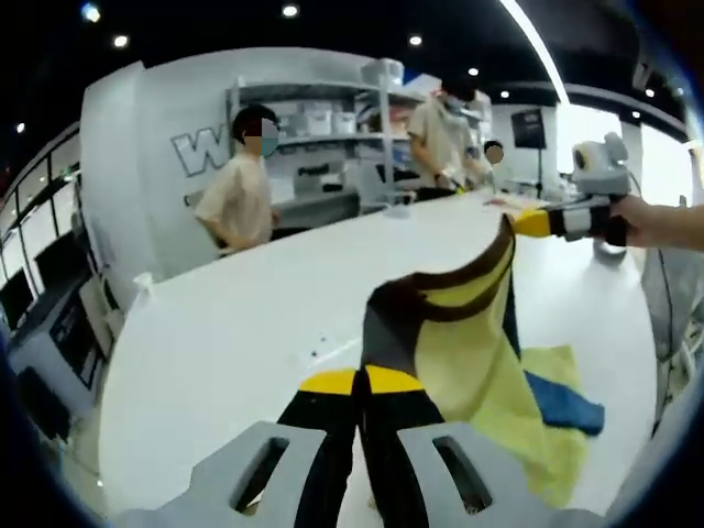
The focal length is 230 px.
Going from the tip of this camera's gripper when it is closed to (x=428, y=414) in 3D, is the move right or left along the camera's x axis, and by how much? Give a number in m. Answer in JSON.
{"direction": "right", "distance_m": 0.027}

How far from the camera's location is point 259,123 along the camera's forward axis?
923 mm

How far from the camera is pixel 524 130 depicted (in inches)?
55.00

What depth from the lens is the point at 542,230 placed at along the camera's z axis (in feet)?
0.612

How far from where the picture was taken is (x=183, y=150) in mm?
1619

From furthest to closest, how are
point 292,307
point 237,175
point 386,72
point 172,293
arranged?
point 386,72, point 237,175, point 172,293, point 292,307

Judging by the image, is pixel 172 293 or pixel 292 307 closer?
pixel 292 307

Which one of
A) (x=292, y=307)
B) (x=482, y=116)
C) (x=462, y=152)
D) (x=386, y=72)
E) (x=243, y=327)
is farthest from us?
(x=482, y=116)

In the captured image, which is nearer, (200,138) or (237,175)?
(237,175)

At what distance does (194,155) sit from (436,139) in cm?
220.9

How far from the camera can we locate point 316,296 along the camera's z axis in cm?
50.0

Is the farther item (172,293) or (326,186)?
(326,186)

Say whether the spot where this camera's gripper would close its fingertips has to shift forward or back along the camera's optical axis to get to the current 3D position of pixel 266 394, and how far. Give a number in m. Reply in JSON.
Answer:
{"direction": "forward", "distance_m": 0.155}

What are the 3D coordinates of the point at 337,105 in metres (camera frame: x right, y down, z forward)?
(-0.262, -2.015, 2.434)

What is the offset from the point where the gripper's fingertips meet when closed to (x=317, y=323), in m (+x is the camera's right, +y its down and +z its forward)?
(-0.072, 0.057, 0.294)

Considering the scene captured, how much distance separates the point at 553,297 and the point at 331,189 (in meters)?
2.115

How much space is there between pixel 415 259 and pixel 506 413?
46.7 centimetres

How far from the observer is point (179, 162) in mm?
1642

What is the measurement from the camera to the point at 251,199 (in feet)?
3.488

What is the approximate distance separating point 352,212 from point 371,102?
1.433 m

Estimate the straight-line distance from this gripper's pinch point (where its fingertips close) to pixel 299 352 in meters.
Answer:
0.265

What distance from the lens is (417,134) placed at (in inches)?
55.13

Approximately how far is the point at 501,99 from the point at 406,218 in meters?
5.329

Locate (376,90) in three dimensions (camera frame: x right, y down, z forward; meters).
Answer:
(0.203, -1.892, 2.014)

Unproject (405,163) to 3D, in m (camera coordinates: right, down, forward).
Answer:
(0.660, -1.424, 3.002)

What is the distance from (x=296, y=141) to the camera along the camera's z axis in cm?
173.4

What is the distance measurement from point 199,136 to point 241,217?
1.558m
